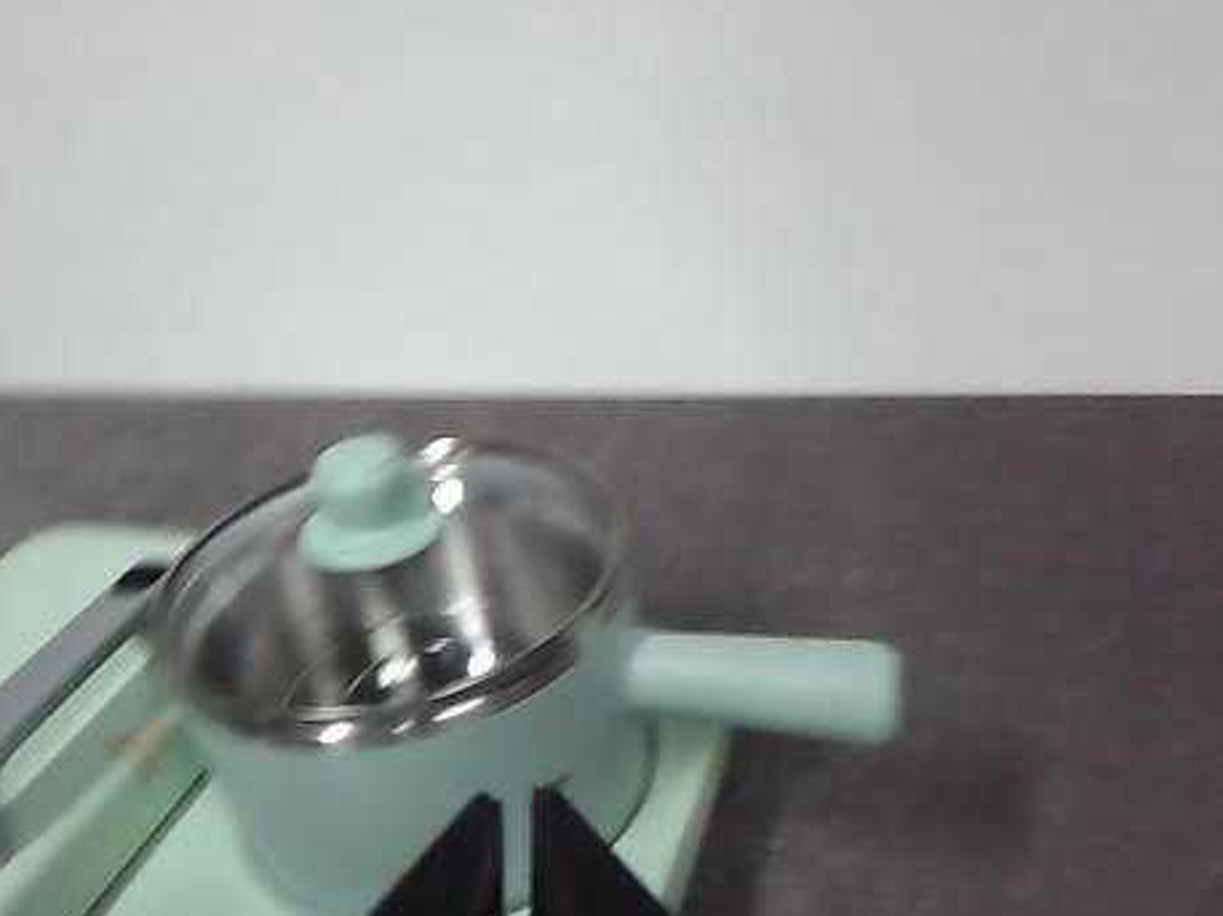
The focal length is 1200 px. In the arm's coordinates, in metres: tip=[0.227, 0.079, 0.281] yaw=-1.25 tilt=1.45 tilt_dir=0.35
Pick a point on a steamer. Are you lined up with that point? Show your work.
Steamer: at (407, 762)
Where the gripper would land if lowered straight down: below the image
Error right in the image ~ -0.057 m
Error up in the image ~ 0.177 m
Image right, in the arm's axes = (cos(yaw), sin(yaw)) = (cos(-1.25), sin(-1.25)) = (0.315, -0.949)
Image up, in the arm's axes = (-sin(yaw), cos(yaw)) = (0.949, 0.315)
Move = error right * image right + error up * image up = -0.057 * (0.315, -0.949) + 0.177 * (0.949, 0.315) = (0.150, 0.110) m
Target = tip + move = (0.227, 0.079) + (0.150, 0.110) = (0.377, 0.189) m
Distance to move = sqrt(0.150**2 + 0.110**2) = 0.186 m
Lined up (within 0.02 m)? 0.186 >= 0.02, so no
